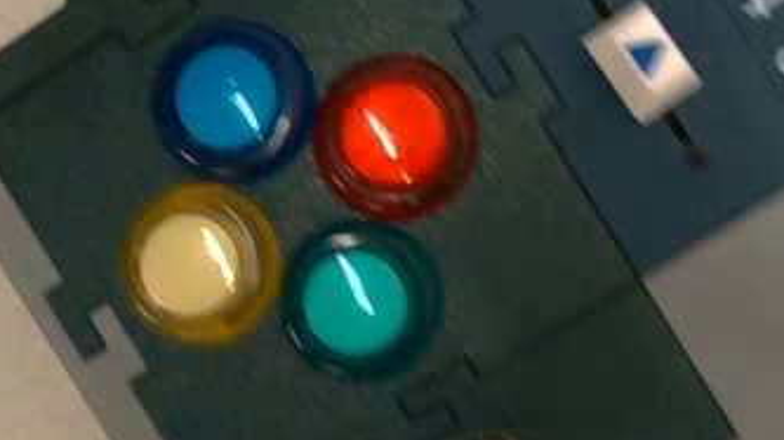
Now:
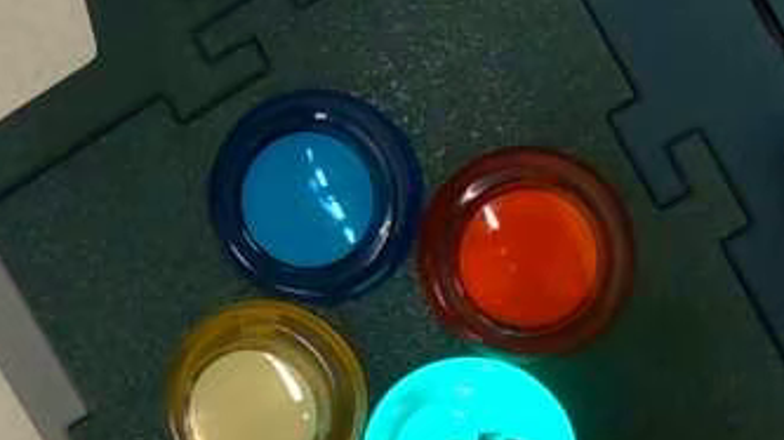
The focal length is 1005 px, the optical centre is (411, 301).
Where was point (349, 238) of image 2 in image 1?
[260, 130]
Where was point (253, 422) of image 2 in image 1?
[192, 280]
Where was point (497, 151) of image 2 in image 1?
[369, 58]
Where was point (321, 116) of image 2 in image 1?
[236, 38]
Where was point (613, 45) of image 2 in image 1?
out of view
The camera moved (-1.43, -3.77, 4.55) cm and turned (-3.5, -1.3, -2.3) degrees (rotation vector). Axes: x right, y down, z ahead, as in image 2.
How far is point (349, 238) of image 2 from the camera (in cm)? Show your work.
Match in image 1: (260, 130)
Lens distortion: small
With the camera's turn undone = (260, 130) rotated by (3.5, 1.3, 2.3) degrees = (290, 61)
Disparity in y = 61 − 238 = -177 px
Pixels from centre = 61 − 301 = -240 px
Depth = (focal length × move down − pixels from centre × move ahead) / disparity = (1005 × (-3.77) − (-240) × 4.55) / (-177) = (-3788.85 − (-1092)) / (-177) = -2696.85 / (-177) = 15.2 cm
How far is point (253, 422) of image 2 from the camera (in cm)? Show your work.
Match in image 1: (192, 280)
Lens distortion: small
With the camera's turn undone = (192, 280) rotated by (3.5, 1.3, 2.3) degrees = (217, 210)
Disparity in y = 210 − 422 = -212 px
Pixels from centre = 210 − 301 = -91 px
Depth = (focal length × move down − pixels from centre × move ahead) / disparity = (1005 × (-3.77) − (-91) × 4.55) / (-212) = (-3788.85 − (-414.05)) / (-212) = -3374.8 / (-212) = 15.9 cm
